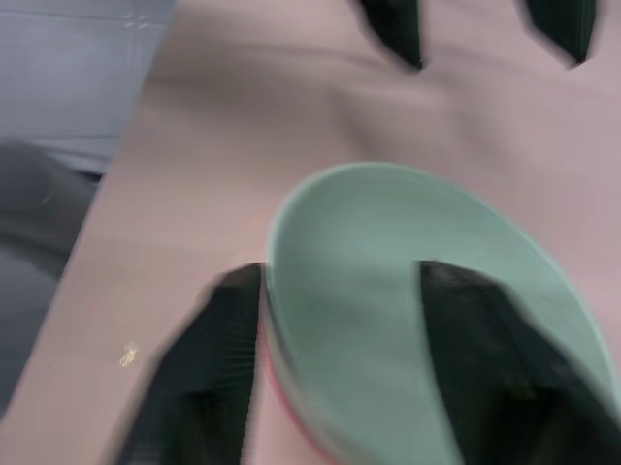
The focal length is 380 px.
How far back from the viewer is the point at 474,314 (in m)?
0.07

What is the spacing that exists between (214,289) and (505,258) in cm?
13.0

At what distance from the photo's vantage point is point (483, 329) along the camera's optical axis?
2.62 inches

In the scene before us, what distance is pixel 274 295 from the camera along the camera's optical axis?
9.5 cm

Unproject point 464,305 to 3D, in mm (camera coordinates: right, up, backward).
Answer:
(30, -14, -73)

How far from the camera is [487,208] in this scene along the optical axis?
0.17 m

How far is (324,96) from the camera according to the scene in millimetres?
258

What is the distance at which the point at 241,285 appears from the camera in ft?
0.28

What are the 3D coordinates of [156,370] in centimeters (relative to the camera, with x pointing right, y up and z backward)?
(-2.6, -2.4, -6.6)

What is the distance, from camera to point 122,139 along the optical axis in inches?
8.07

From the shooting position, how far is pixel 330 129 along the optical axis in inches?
9.71

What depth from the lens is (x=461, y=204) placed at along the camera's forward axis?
16.6 cm

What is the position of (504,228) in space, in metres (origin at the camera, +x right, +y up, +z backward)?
(0.087, 0.002, -0.167)
